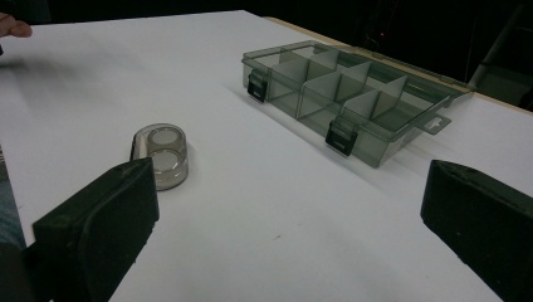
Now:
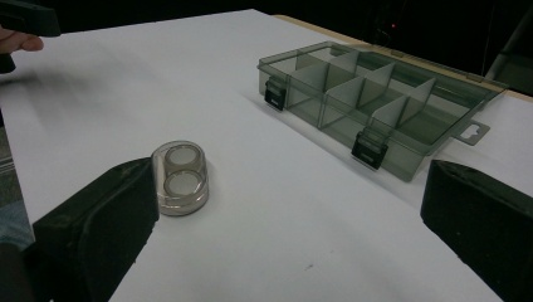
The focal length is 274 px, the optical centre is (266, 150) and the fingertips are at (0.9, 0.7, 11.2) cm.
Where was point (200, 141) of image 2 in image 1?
[182, 125]
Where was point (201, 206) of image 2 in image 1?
[180, 183]
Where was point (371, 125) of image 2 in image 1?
[343, 114]
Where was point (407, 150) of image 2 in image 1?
[375, 137]
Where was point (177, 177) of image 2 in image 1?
[158, 154]
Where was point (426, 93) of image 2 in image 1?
[398, 90]
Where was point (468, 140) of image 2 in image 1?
[430, 130]
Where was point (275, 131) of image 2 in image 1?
[255, 120]
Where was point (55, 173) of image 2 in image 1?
[42, 153]
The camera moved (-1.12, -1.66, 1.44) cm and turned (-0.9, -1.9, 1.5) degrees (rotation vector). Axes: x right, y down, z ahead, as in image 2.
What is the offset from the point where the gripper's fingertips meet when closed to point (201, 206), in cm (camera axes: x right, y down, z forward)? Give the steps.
Match in image 1: (180, 183)
Lens distortion: small
With the camera's turn undone = (180, 183) rotated by (0.9, 1.9, -1.5) degrees = (191, 180)
Shift in y = 180 − 206 = -26 px
Pixels from centre = 180 − 150 = 30 px
Depth = (focal length × move down − pixels from centre × move ahead) / shift = (274 × (-1.66) − 30 × 1.44) / (-26) = (-454.84 − 43.2) / (-26) = -498.04 / (-26) = 19.2 cm
Right of the camera = (x − centre x) × depth / focal length = (201 − 266) × 19.2 / 274 = -4.6 cm
Down from the camera = (y − centre y) × depth / focal length = (206 − 150) × 19.2 / 274 = 3.9 cm
From the fingertips = (right, down, depth) − fingertips = (-4.6, 3.9, 19.2) − (0.9, 0.7, 11.2) = (-5.5, 3.2, 8.0) cm
Is that point where the fingertips would close? no
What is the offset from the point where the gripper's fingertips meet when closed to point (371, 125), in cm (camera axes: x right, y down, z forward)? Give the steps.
Match in image 1: (343, 114)
Lens distortion: small
With the camera's turn undone = (343, 114) rotated by (0.9, 1.9, -1.5) degrees = (352, 107)
Shift in x = 352 − 371 = -19 px
Pixels from centre = 352 − 266 = 86 px
Depth = (focal length × move right − pixels from centre × move ahead) / shift = (274 × (-1.12) − 86 × 1.44) / (-19) = (-306.88 − 123.84) / (-19) = -430.72 / (-19) = 22.7 cm
Right of the camera = (x − centre x) × depth / focal length = (371 − 266) × 22.7 / 274 = 8.7 cm
Down from the camera = (y − centre y) × depth / focal length = (125 − 150) × 22.7 / 274 = -2.1 cm
From the fingertips = (right, down, depth) − fingertips = (8.7, -2.1, 22.7) − (0.9, 0.7, 11.2) = (7.8, -2.8, 11.5) cm
Is that point where the fingertips would close? no
